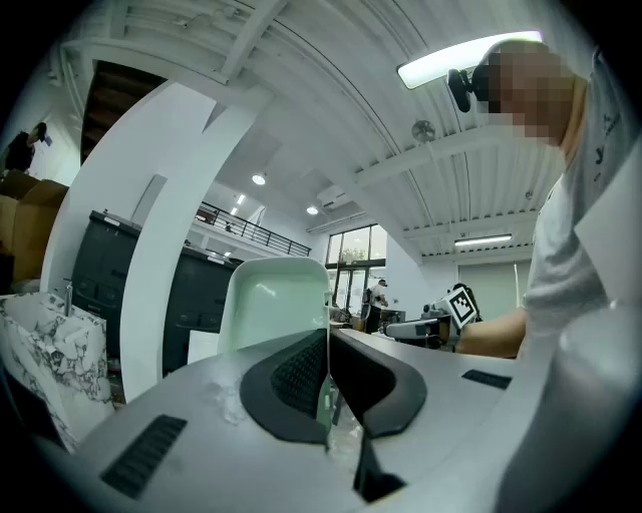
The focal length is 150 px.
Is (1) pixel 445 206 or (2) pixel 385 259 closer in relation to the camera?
(1) pixel 445 206

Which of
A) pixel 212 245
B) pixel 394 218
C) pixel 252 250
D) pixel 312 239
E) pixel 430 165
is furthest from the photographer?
pixel 312 239

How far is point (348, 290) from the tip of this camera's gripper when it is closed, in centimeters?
662.4

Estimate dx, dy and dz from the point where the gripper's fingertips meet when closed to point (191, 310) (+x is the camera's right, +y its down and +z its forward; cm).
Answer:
(-93.1, 33.1, 71.9)

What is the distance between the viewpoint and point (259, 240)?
692.2 centimetres

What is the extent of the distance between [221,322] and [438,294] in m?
4.98

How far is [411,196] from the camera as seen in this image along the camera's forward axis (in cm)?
217.3

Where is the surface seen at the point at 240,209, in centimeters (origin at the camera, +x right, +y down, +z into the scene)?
(-402.7, -222.7, 668.8)

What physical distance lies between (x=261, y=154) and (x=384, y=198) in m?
4.72

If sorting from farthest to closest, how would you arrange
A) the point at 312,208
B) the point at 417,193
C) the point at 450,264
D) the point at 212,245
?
the point at 312,208 > the point at 212,245 > the point at 450,264 > the point at 417,193

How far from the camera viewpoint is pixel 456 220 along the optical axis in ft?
7.80

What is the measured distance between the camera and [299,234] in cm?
854.7

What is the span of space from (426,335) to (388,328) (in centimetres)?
7.5

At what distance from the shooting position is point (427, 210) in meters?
2.36

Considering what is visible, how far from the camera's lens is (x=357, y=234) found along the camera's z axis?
7119mm

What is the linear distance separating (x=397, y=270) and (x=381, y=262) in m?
0.96

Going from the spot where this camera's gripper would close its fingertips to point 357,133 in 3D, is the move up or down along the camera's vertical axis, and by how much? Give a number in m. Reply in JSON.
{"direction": "up", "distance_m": 1.418}

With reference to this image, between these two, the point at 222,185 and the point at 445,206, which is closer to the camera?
the point at 445,206

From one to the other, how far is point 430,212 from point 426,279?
256.0 centimetres

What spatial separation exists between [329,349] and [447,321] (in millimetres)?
275

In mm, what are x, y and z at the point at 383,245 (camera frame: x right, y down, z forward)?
(2487, -386, 5929)

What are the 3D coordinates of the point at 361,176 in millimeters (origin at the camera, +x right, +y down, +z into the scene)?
(530, -1078, 1900)

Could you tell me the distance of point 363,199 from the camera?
2.13 meters

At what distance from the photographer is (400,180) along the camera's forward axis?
1.92 metres

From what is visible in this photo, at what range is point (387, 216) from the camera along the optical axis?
261.7 cm

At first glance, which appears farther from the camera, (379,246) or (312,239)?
(312,239)

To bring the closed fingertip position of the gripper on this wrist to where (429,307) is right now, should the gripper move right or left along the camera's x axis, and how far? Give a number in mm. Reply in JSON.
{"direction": "right", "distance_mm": 233}
